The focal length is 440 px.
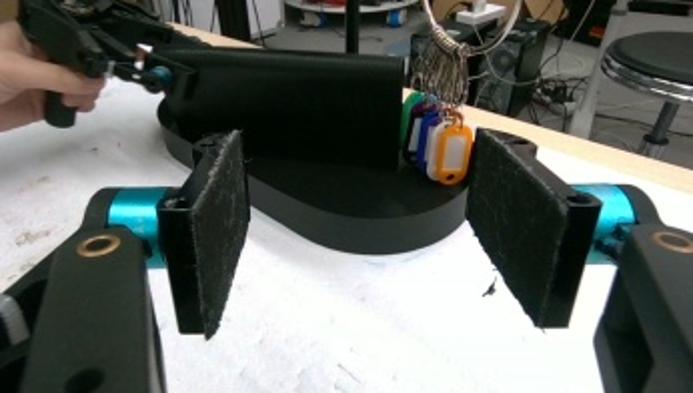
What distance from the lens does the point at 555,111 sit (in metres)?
1.848

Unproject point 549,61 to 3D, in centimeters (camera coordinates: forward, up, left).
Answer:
(217.9, 66.9, -100.0)

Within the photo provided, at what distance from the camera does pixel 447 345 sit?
0.223 m

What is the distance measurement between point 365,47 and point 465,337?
7.971ft

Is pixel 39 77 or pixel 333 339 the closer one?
pixel 333 339

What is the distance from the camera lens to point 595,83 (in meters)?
1.571

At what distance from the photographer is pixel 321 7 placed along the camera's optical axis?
8.933ft

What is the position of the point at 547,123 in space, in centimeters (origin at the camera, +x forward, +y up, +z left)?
(178.1, 29.5, -80.6)

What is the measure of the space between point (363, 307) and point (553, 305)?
0.541 ft

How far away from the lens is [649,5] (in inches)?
74.02

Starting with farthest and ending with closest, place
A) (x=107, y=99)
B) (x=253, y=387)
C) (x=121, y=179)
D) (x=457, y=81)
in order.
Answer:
(x=107, y=99) → (x=121, y=179) → (x=457, y=81) → (x=253, y=387)

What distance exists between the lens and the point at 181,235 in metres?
0.073

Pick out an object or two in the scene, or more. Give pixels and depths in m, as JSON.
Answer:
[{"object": "tray", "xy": [371, 221], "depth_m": 0.257}]

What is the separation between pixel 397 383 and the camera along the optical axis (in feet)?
0.677

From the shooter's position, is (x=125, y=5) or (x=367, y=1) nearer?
(x=125, y=5)

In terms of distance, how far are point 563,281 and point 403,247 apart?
0.622 feet

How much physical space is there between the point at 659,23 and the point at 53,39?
65.93 inches

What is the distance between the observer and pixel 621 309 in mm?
76
